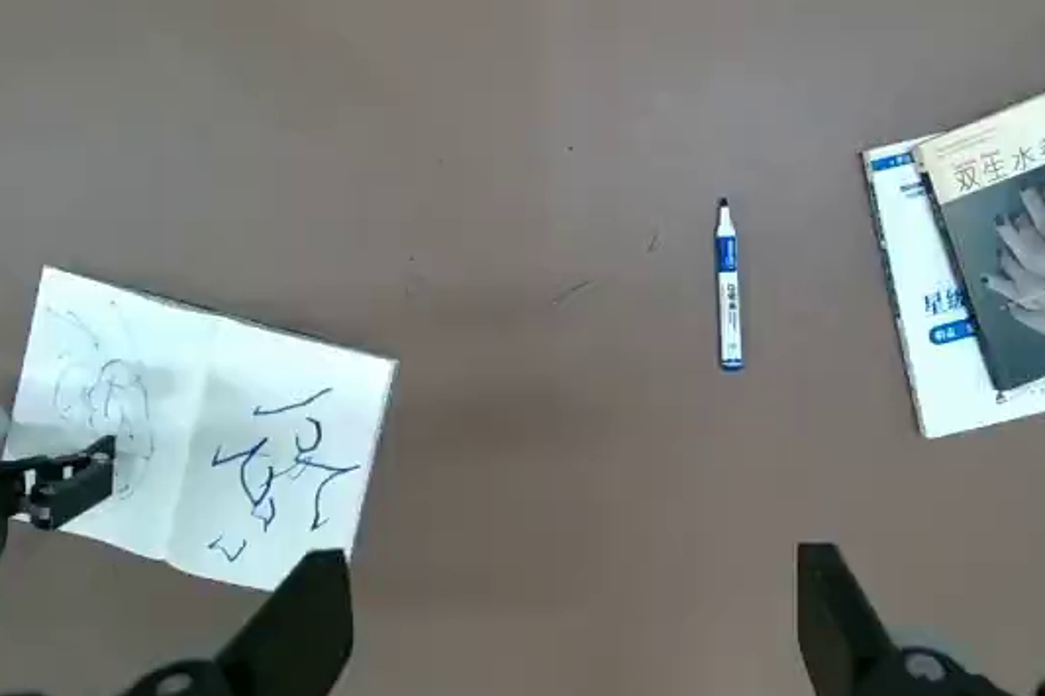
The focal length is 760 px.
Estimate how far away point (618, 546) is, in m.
0.626
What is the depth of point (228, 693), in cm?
9.6
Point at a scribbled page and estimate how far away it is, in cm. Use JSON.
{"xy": [291, 418], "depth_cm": 60.3}
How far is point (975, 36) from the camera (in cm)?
59.2
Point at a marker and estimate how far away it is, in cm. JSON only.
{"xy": [726, 236], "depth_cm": 59.8}
